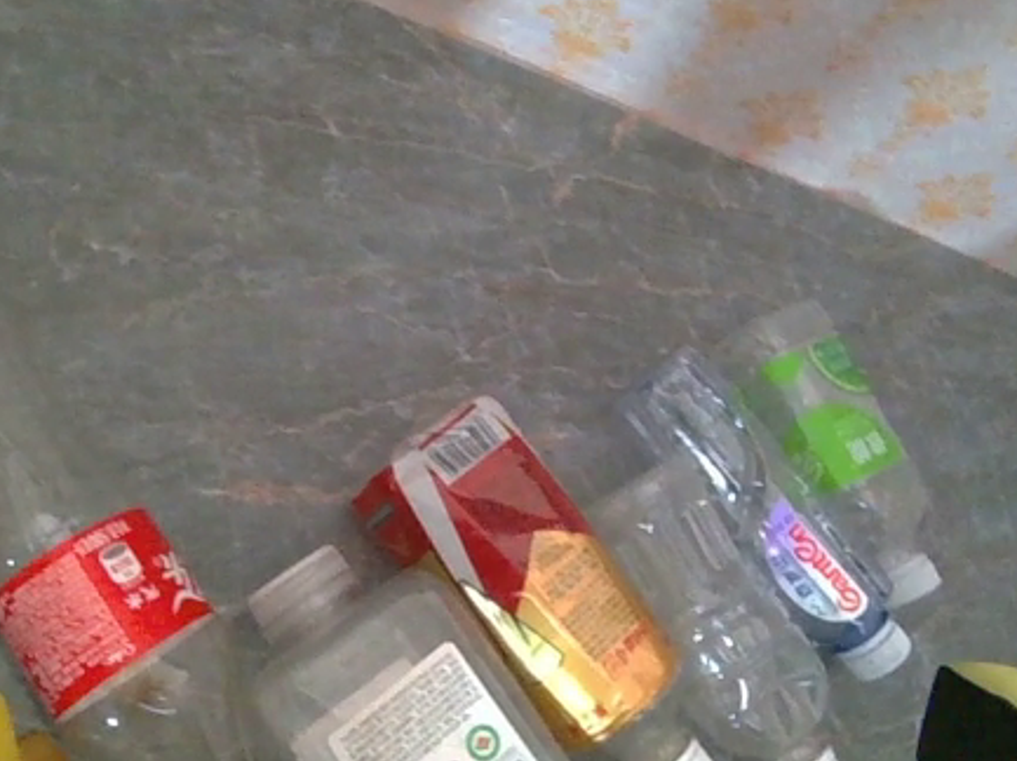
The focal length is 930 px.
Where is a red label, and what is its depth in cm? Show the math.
Position in the image: (102, 600)
Edge pixels: (54, 549), (134, 662)
Size in pixels = sqrt((134 - 54)^2 + (662 - 549)^2) = 138 px
Real size: about 4.5 cm
Depth = focal length * real size / size in pixels = 930 * 4.5 / 138 = 30.3 cm
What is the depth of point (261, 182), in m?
0.461
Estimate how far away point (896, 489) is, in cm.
46.2
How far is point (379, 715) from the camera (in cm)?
32.4
